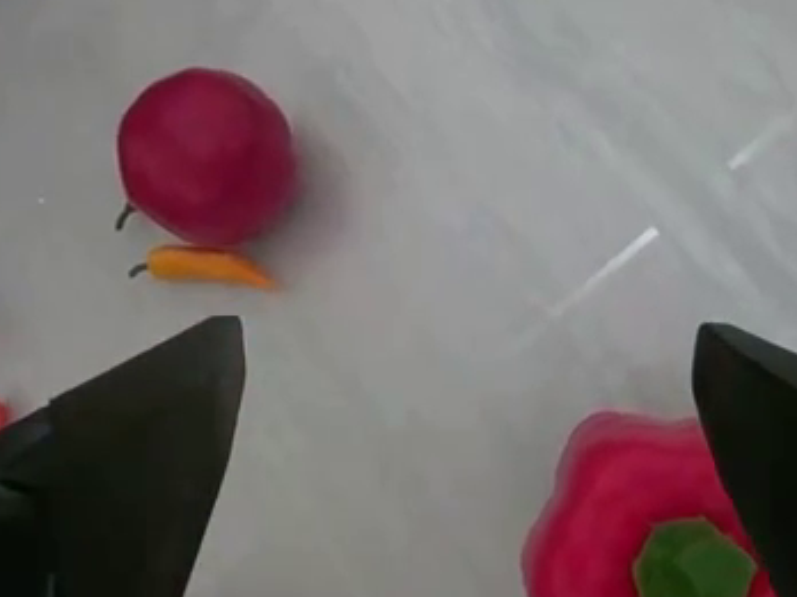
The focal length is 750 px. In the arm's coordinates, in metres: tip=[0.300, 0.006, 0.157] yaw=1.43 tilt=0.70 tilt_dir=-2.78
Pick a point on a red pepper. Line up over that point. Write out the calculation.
Red pepper: pixel (644, 524)
Going straight down, the gripper lands at: (613, 378)
Offset right in the image ~ 0.013 m
Offset up in the image ~ -0.037 m
Image right, in the arm's axes = (cos(yaw), sin(yaw)) = (cos(1.43), sin(1.43)) = (0.140, 0.990)
Image up, in the arm's axes = (-sin(yaw), cos(yaw)) = (-0.990, 0.140)
Move = offset right * image right + offset up * image up = 0.013 * (0.140, 0.990) + (-0.037) * (-0.990, 0.140) = (0.038, 0.008) m
Target = tip + move = (0.300, 0.006) + (0.038, 0.008) = (0.338, 0.014) m
Distance to move = sqrt(0.038**2 + 0.008**2) = 0.039 m
Lined up before moving (within 0.02 m)? 0.039 >= 0.02, so no
